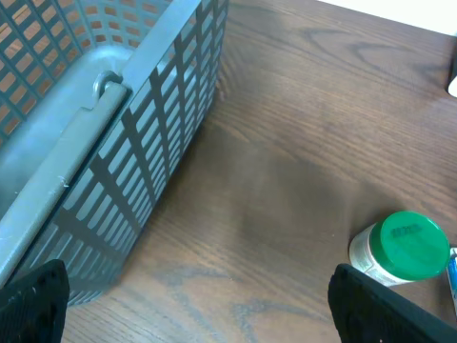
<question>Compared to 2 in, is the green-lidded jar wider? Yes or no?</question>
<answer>yes</answer>
